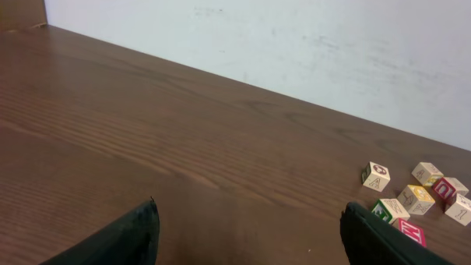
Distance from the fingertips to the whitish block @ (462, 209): 42.9 cm.
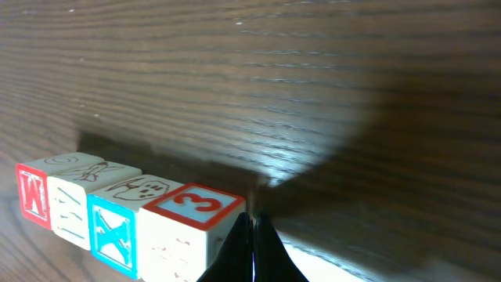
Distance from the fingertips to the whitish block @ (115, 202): 5.2 cm.
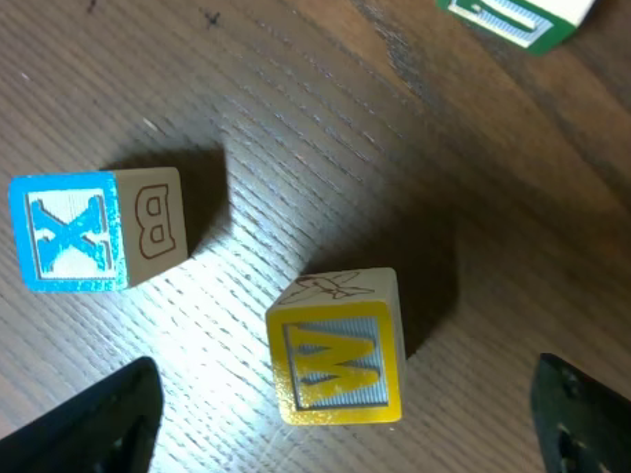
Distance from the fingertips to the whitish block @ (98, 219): 7.0 cm.
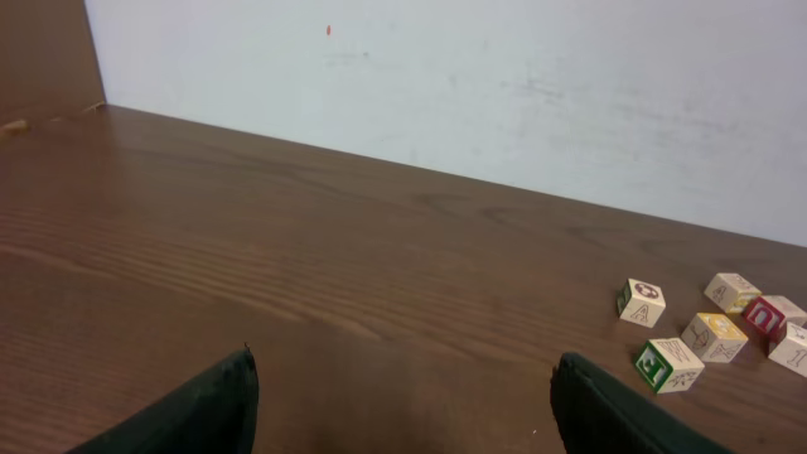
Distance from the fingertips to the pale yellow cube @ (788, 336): 43.4 cm.
